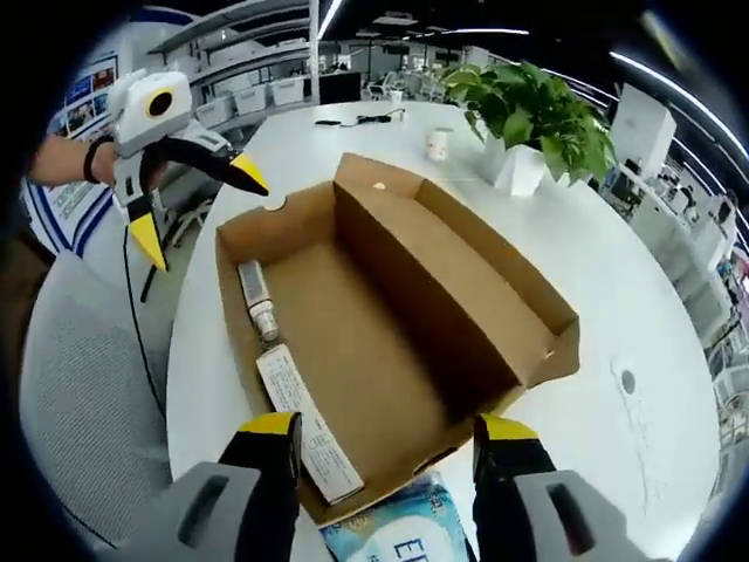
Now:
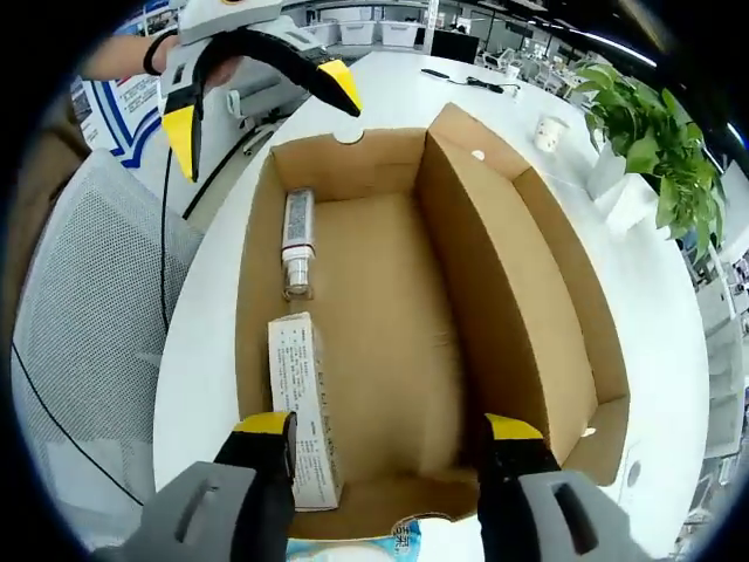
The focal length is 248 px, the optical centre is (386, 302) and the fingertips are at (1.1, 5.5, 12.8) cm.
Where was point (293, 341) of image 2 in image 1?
[279, 367]
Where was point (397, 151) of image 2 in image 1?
[316, 205]
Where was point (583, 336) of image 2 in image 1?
[518, 294]
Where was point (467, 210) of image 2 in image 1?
[383, 235]
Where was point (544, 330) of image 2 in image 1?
[482, 306]
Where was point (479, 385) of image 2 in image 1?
[439, 361]
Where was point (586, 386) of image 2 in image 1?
[537, 328]
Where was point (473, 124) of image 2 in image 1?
[369, 164]
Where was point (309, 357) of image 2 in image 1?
[296, 374]
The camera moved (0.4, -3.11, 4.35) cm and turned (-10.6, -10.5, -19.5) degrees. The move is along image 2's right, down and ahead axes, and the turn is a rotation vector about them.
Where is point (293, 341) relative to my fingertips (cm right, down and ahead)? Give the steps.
Same point in image 1: (279, 367)
Lens distortion: small
Without the rotation = (279, 367) rotated by (10.6, 10.5, 19.5) degrees = (324, 289)
Disparity in y = 289 - 341 = -52 px
Pixels from centre = 289 - 302 = -13 px
Depth = (focal length * move down - pixels from centre * move ahead) / disparity = (248 * (-3.11) - (-13) * 4.35) / (-52) = (-771.28 - (-56.55)) / (-52) = -714.73 / (-52) = 13.7 cm
Right of the camera ~ -5.5 cm
Down from the camera ~ 2.3 cm
From the fingertips = (right, down, depth) - fingertips = (-5.5, 2.3, 13.7) - (1.1, 5.5, 12.8) = (-6.6, -3.2, 0.9) cm
Would closing now pinch that exact spot? no
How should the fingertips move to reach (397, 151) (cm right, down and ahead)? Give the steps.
Same point in image 1: (316, 205)
Lens distortion: too large to triangulate
Depth by eye ~ 21.0 cm
Right of the camera ~ 1.1 cm
Down from the camera ~ -14.8 cm
From the fingertips = (right, down, depth) - fingertips = (1.1, -14.8, 21.0) - (1.1, 5.5, 12.8) = (0.0, -20.3, 8.2) cm
Would closing now pinch that exact spot? no
